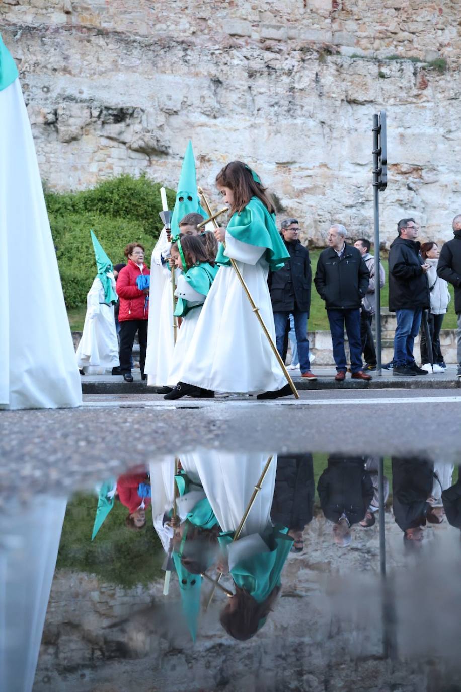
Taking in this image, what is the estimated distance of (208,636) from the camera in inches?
47.4

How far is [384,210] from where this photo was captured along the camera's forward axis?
3525cm

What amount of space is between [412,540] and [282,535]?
0.27m

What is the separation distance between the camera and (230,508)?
219cm

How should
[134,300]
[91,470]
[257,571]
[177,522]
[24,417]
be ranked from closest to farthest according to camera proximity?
1. [257,571]
2. [177,522]
3. [91,470]
4. [24,417]
5. [134,300]

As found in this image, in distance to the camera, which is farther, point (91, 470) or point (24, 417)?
point (24, 417)

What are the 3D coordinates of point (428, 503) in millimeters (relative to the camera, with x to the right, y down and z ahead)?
(487, 389, 2164)

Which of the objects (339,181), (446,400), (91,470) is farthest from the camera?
(339,181)

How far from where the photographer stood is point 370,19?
119 ft

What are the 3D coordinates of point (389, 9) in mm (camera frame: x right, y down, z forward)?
(6604, -13973, 36531)

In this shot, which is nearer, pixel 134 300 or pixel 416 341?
pixel 134 300

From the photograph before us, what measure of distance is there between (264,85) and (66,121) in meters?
7.90

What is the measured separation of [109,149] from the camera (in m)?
32.3

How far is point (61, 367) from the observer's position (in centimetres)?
512

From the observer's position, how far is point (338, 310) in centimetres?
1096

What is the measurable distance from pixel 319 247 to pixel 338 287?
76.5 ft

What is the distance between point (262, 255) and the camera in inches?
299

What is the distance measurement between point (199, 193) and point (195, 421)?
4684 mm

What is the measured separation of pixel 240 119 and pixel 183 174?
24.6 metres

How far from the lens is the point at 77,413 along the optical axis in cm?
480

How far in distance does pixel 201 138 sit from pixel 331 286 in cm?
2415

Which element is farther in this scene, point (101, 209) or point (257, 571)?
point (101, 209)

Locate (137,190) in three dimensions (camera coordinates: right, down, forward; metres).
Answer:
(-3.23, -5.40, 30.55)
